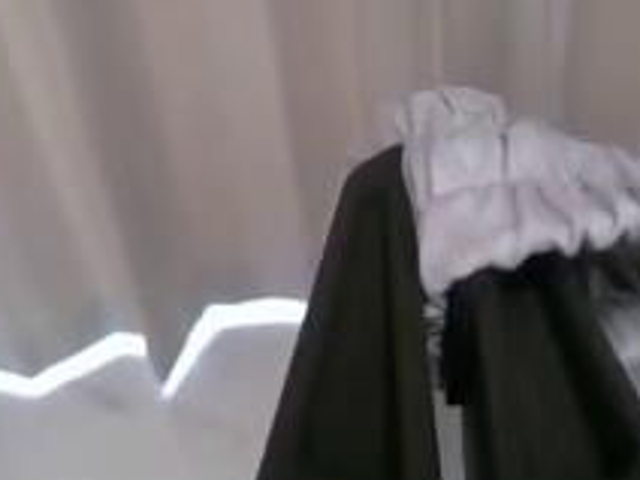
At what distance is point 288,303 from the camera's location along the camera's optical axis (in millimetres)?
1449

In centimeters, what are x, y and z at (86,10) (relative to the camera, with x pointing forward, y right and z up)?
(108.8, -26.1, 25.8)

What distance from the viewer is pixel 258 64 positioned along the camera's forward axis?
119.6 centimetres

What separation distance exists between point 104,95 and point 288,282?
42.2 centimetres

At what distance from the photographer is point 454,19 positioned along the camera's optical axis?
47.91 inches

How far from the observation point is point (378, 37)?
121.6cm

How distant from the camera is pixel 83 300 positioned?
135.6 centimetres

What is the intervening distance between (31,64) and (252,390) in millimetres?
536

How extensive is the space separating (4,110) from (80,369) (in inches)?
16.96

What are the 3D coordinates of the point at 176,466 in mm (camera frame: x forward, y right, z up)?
(1287, -186, -293)

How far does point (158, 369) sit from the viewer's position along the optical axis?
4.565 feet

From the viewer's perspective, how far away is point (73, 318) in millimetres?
1366

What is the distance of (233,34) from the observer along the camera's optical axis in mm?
1163

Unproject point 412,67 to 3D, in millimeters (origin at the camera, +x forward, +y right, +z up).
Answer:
(1238, 118, 221)

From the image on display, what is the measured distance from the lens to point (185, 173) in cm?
128.7
